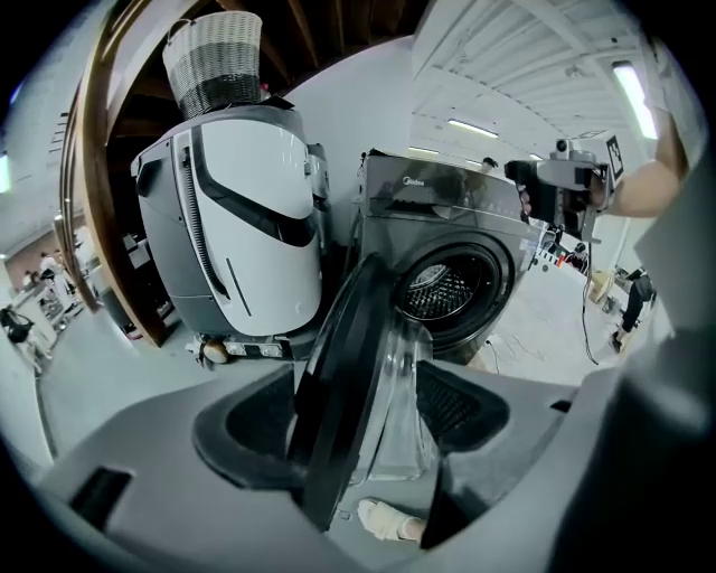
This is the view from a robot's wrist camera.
### Compared with the spot at (x=413, y=236), is the spot at (x=302, y=249) closer to the camera? Yes or no?
No

### What depth would a depth sensor at the camera report for the washing machine seen at (x=482, y=219)? Tell me briefly.
Depth: 36.0 cm.

### How far back from the lens is the spot at (x=236, y=186)? Tell me briefly.
Maybe 38.9 cm.

### Let me check the distance from the spot at (x=236, y=186) to the washing machine seen at (x=482, y=219). Answer in a sentence.
It comes to 68.3 cm.

### What is the true 3D distance from the spot at (x=476, y=303) to the spot at (x=274, y=187)? Tell me briefly.
Straight line: 81.8 cm.

### Is the spot at (x=481, y=294) nearer the camera than the spot at (x=274, y=187) is? Yes or no?
No

